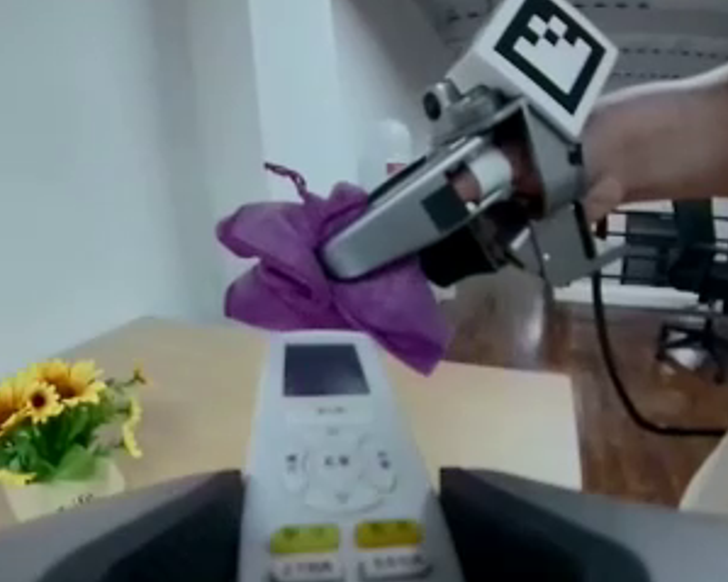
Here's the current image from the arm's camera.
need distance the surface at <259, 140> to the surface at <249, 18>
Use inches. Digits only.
13.2
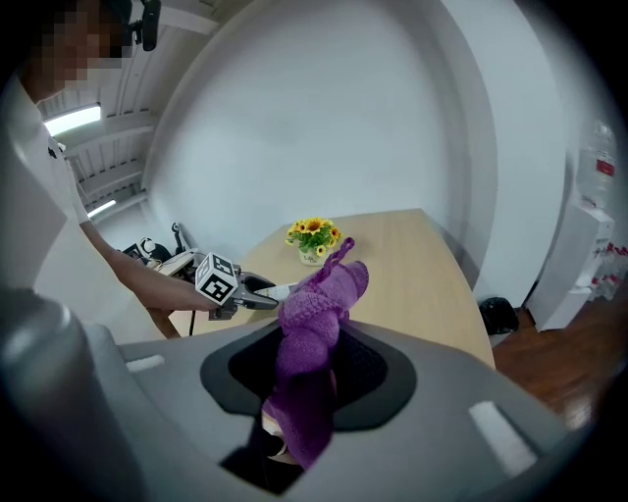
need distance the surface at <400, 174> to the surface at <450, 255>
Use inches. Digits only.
20.3
